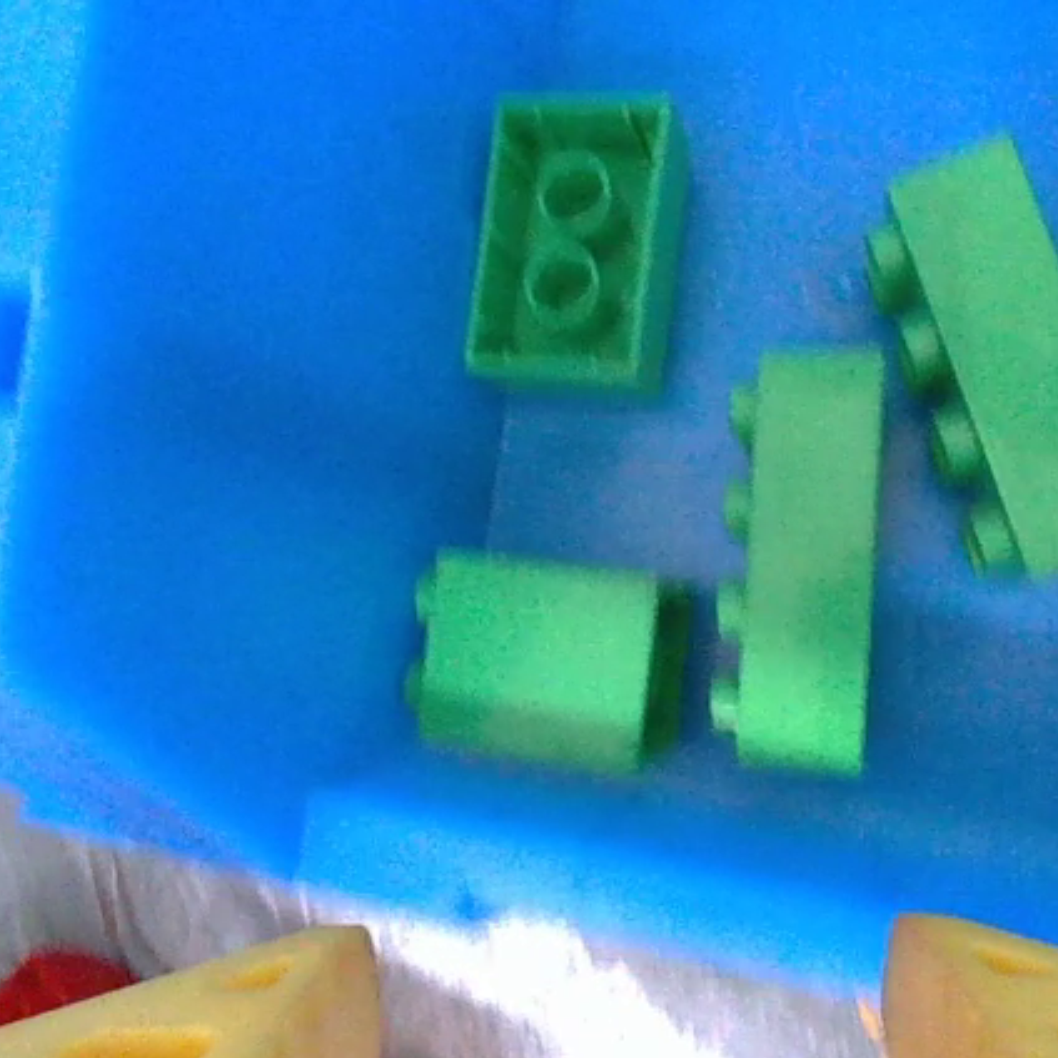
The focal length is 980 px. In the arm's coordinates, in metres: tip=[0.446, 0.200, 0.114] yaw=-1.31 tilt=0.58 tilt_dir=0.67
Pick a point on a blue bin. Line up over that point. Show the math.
Blue bin: at (198, 375)
Going straight down, the gripper lands at: (706, 885)
Offset right in the picture ≈ -0.049 m
Offset up in the picture ≈ 0.064 m
Picture right, in the arm's axes = (cos(yaw), sin(yaw)) = (cos(-1.31), sin(-1.31)) = (0.258, -0.966)
Picture up, in the arm's axes = (-sin(yaw), cos(yaw)) = (0.966, 0.258)
Move = offset right × picture right + offset up × picture up = -0.049 × (0.258, -0.966) + 0.064 × (0.966, 0.258) = (0.049, 0.064) m
New position = tip + move = (0.446, 0.200) + (0.049, 0.064) = (0.495, 0.264) m
Distance to move = √(0.049² + 0.064²) = 0.081 m
Lined up before the move (within 0.02 m)? 0.081 ≥ 0.02, so no
